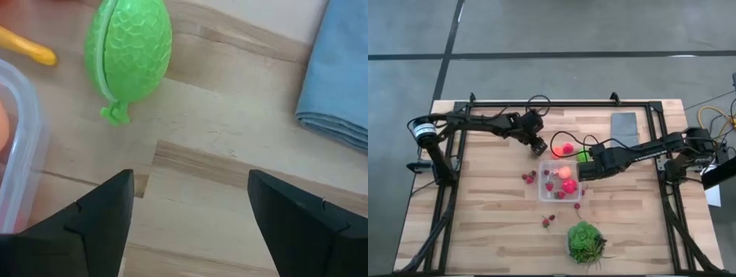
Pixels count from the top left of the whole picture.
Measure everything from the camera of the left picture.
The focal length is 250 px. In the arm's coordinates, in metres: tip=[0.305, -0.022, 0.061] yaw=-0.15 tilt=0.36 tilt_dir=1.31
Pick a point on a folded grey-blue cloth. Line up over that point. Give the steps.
Folded grey-blue cloth: pixel (367, 84)
Spot straight below the gripper: (185, 162)
Error right in the image ~ 0.134 m
Error up in the image ~ 0.058 m
Image right, in the arm's axes = (cos(yaw), sin(yaw)) = (cos(-0.15), sin(-0.15)) = (0.989, -0.149)
Image up, in the arm's axes = (-sin(yaw), cos(yaw)) = (0.149, 0.989)
Move = error right * image right + error up * image up = 0.134 * (0.989, -0.149) + 0.058 * (0.149, 0.989) = (0.141, 0.037) m
Target = tip + move = (0.305, -0.022) + (0.141, 0.037) = (0.446, 0.015) m
Length of the move = sqrt(0.141**2 + 0.037**2) = 0.146 m
Already lined up (within 0.02 m)? 0.146 >= 0.02, so no
